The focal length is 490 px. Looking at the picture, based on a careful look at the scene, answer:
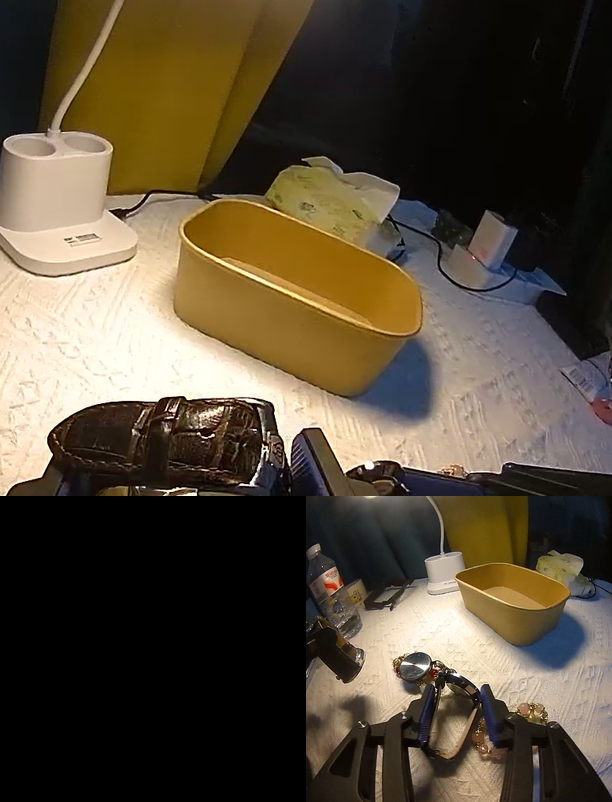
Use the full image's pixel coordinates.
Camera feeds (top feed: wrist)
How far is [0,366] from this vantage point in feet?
0.669

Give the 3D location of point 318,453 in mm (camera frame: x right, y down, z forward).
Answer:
(4, 46, 102)

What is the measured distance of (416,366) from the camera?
0.360m

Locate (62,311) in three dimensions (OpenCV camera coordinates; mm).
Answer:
(-145, 36, 264)

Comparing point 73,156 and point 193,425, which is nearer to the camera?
point 193,425

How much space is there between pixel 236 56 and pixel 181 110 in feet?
0.238

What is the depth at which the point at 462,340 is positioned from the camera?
43.1cm

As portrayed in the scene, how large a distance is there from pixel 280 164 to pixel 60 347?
1.444 feet

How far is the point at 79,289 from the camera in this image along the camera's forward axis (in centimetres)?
28.9

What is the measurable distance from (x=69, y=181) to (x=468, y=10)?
926 millimetres

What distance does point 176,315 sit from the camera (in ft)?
1.005

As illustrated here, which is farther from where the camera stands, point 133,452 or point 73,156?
point 73,156

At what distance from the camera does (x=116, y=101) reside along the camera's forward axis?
0.385m

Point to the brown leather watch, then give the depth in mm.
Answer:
[191, 490], 85 mm

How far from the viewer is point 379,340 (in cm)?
27.2

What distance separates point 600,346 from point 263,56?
495 mm

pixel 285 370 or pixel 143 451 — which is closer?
pixel 143 451

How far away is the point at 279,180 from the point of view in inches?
19.42
